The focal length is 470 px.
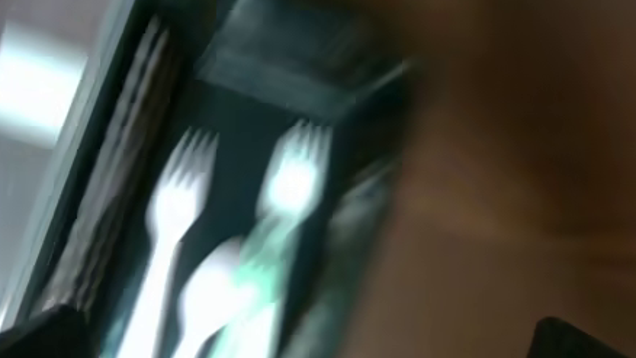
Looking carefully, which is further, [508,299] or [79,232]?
[508,299]

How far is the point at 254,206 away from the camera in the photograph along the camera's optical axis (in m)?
0.277

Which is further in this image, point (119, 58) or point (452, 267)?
point (452, 267)

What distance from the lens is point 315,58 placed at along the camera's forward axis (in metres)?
0.233

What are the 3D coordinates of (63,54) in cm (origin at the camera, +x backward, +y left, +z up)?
(-27.0, 14.9, 7.3)

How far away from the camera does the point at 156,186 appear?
269 millimetres

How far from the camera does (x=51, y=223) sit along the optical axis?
26.6 centimetres

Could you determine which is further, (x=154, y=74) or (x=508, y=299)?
(x=508, y=299)

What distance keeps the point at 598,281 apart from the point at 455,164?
12.0 centimetres

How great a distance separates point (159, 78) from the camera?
10.66 inches

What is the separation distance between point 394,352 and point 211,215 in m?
0.139

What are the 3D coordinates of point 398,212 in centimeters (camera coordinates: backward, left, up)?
(-29.0, -4.9, -2.0)

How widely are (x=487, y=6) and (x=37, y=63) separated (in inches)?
10.85

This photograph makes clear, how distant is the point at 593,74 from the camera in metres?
0.305

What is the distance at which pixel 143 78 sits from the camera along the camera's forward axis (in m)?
0.270

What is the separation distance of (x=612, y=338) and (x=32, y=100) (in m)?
0.384

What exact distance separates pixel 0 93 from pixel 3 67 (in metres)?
0.015

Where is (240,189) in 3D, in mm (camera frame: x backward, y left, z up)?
(-277, 46, -6)

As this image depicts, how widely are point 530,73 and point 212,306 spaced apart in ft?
0.796

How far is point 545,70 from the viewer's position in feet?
0.990

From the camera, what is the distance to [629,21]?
308 millimetres
